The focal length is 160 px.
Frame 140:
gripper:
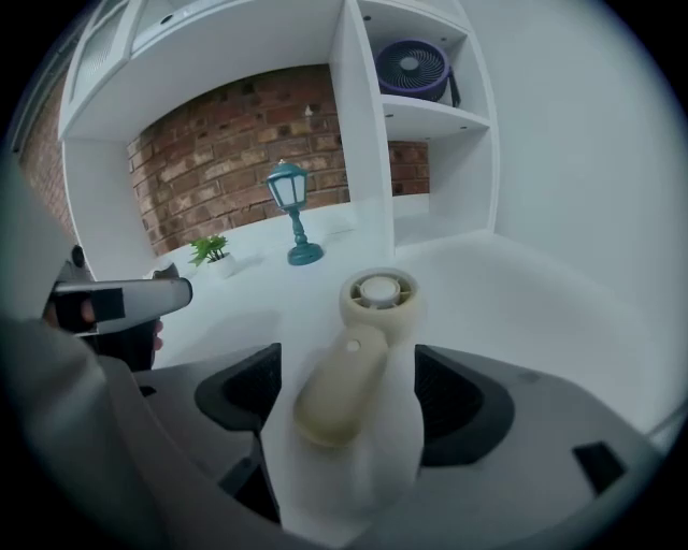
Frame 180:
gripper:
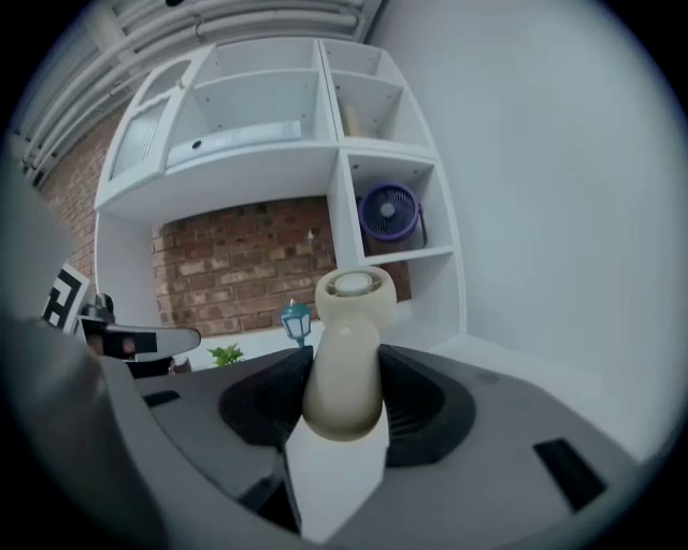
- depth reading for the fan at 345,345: 9.0 centimeters.
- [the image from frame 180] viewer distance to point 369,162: 34.7 centimeters.
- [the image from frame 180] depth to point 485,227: 32.0 centimeters.
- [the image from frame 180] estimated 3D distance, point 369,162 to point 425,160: 15.7 centimeters.
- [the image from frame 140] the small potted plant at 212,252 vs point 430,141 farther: Point 430,141.
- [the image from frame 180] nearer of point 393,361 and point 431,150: Point 393,361.
